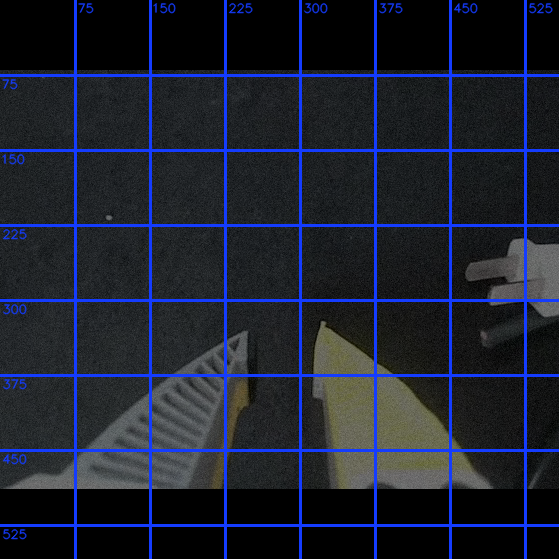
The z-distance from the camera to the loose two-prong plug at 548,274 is 4.9 inches.
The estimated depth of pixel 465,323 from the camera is 5.6 inches.
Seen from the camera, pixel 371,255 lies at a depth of 5.7 inches.
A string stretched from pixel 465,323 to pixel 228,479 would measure 3.7 inches.
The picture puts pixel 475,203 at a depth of 5.5 inches.
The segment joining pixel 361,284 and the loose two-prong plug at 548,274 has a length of 2.0 inches.
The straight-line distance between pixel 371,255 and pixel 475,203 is 1.4 inches.
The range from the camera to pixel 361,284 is 5.7 inches.
